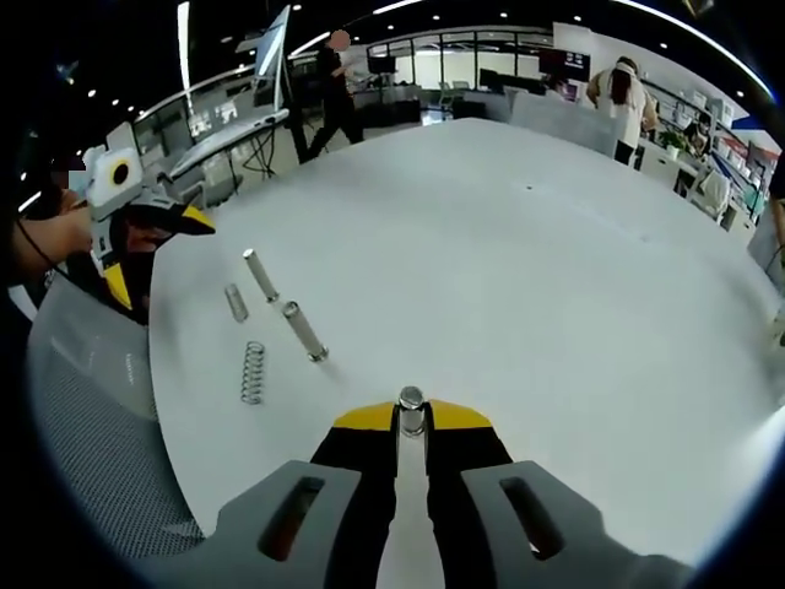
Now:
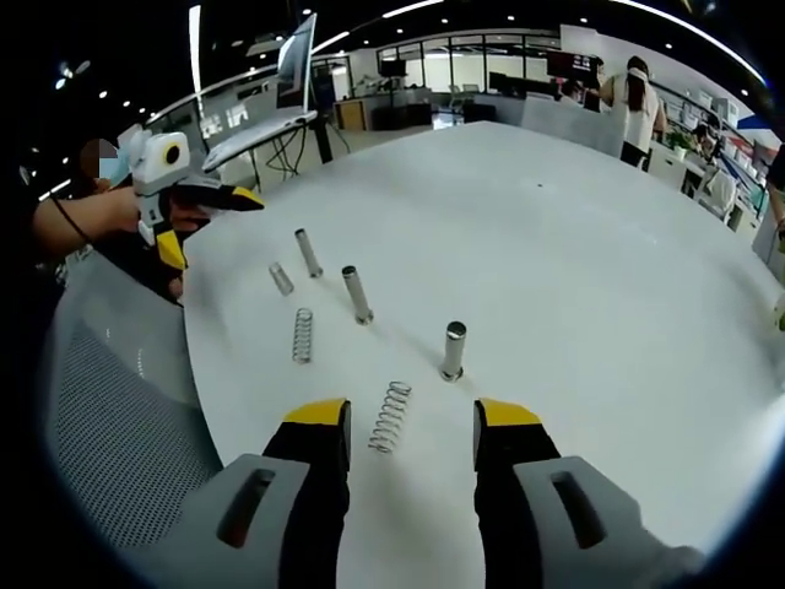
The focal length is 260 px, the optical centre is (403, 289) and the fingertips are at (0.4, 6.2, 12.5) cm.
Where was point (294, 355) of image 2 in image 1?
[243, 396]
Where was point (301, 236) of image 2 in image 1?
[252, 260]
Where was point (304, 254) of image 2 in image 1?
[257, 279]
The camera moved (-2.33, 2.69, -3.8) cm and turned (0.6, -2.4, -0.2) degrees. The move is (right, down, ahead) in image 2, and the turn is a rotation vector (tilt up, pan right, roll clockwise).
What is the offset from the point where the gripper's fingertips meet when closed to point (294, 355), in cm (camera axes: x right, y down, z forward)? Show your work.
Match in image 1: (243, 396)
Lens distortion: too large to triangulate
Depth ≈ 20.4 cm
Right of the camera ≈ -9.3 cm
Down from the camera ≈ 5.6 cm
From the fingertips = (right, down, depth) − fingertips = (-9.3, 5.6, 20.4) − (0.4, 6.2, 12.5) = (-9.7, -0.6, 7.9) cm
Would the fingertips close on that exact spot? no
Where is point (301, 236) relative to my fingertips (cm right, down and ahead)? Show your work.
Match in image 1: (252, 260)
Lens distortion: too large to triangulate
Depth ≈ 24.6 cm
Right of the camera ≈ -10.4 cm
Down from the camera ≈ -5.4 cm
From the fingertips = (right, down, depth) − fingertips = (-10.4, -5.4, 24.6) − (0.4, 6.2, 12.5) = (-10.8, -11.6, 12.1) cm
Would the fingertips close on that exact spot? no
